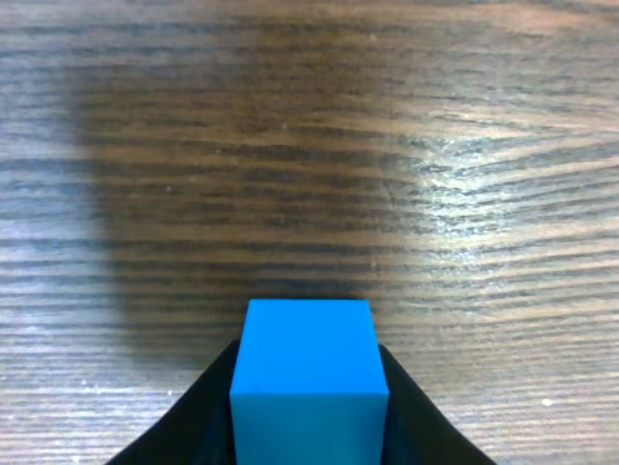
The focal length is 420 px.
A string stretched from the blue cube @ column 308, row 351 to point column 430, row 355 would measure 4 centimetres.
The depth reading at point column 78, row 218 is 8 centimetres.
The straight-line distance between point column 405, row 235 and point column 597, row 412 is 8 centimetres.
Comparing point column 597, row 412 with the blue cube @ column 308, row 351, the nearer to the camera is the blue cube @ column 308, row 351.
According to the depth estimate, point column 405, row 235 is 9 centimetres from the camera.
